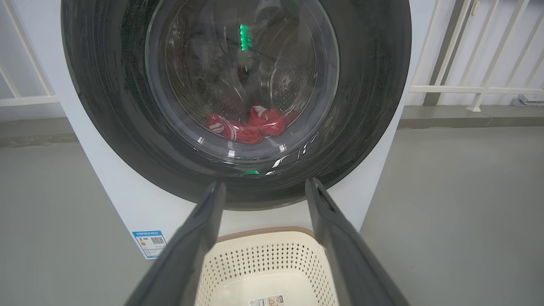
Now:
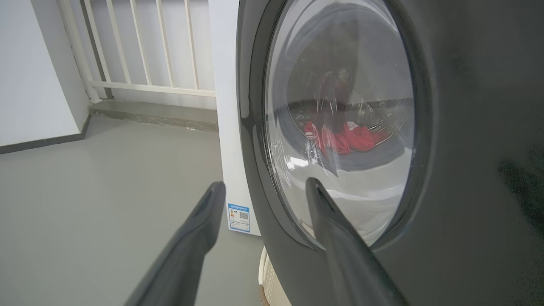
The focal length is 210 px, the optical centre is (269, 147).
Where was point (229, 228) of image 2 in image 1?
[146, 257]
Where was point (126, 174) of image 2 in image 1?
[0, 221]
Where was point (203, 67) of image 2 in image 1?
hidden
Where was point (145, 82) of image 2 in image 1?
[11, 95]
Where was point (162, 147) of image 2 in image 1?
[50, 174]
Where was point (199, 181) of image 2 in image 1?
[103, 208]
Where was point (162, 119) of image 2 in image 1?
[46, 138]
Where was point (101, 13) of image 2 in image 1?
out of view
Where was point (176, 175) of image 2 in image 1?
[70, 208]
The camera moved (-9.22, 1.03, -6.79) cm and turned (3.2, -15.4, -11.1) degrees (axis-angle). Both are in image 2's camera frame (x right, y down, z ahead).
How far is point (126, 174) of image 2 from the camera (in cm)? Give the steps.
Same point in image 1: (0, 221)
Lens distortion: too large to triangulate
Depth by eye ≈ 85.1 cm
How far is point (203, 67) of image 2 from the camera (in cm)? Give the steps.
Same point in image 1: hidden, so can't triangulate
Depth by eye ≈ 112.1 cm
